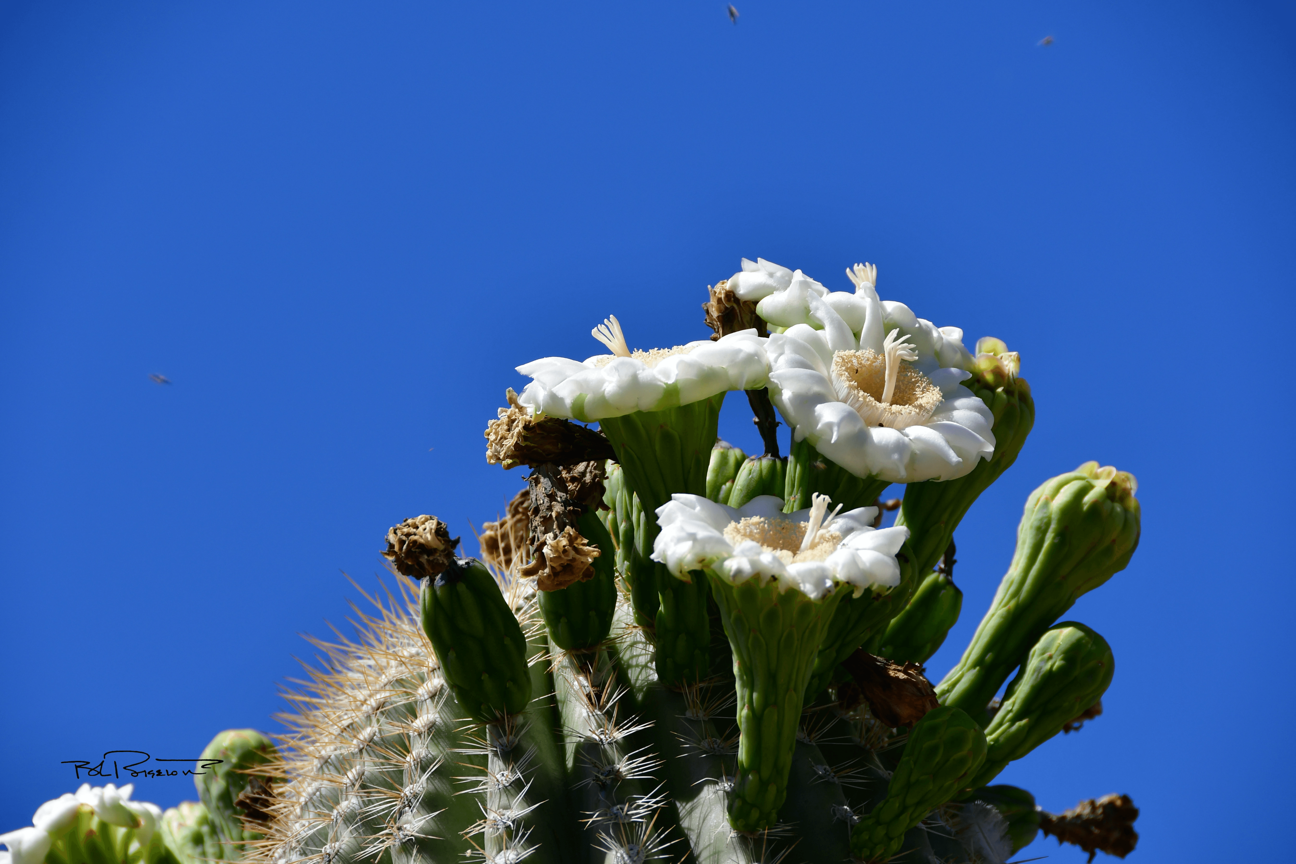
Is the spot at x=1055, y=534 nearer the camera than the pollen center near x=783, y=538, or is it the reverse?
The pollen center near x=783, y=538.

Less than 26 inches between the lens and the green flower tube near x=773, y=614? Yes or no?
Yes

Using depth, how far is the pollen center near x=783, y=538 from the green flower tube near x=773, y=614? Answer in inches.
They're about 1.3 inches apart.

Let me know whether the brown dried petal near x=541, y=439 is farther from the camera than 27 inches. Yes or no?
No

